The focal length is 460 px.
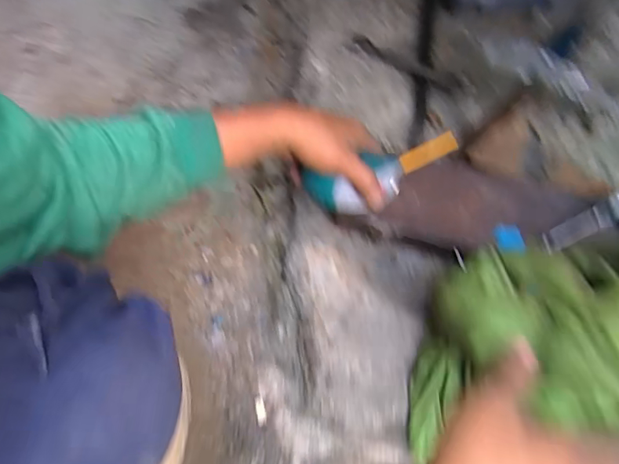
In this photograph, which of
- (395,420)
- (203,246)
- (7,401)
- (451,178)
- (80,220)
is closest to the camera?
(7,401)

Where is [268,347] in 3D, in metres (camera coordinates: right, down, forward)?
(-0.050, 0.140, 0.559)

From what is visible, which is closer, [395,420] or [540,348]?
[540,348]

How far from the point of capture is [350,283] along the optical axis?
1.843ft

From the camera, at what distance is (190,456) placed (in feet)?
1.703

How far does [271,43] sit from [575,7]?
1.576ft

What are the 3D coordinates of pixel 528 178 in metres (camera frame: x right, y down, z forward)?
(0.258, -0.063, 0.543)

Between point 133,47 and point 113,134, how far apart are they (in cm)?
47.3

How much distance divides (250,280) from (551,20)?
0.629 meters

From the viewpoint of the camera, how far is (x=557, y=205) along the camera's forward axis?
1.743ft

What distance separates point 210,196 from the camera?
0.641m

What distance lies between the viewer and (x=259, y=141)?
0.432 metres

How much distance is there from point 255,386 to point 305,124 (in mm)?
309

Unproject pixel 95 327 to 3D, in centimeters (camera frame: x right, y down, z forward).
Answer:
(-10.3, 4.6, 22.2)

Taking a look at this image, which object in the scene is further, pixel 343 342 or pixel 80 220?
pixel 343 342

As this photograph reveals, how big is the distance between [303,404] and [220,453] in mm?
109

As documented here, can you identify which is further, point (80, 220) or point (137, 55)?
point (137, 55)

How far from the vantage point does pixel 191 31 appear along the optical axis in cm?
78.0

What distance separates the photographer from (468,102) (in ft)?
2.143

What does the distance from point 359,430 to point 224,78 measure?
1.800 feet

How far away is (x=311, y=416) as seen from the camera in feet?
1.713

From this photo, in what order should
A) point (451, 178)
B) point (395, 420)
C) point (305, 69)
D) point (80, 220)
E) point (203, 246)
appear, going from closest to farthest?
point (80, 220) → point (395, 420) → point (451, 178) → point (203, 246) → point (305, 69)

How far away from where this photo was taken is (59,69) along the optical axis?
2.533ft
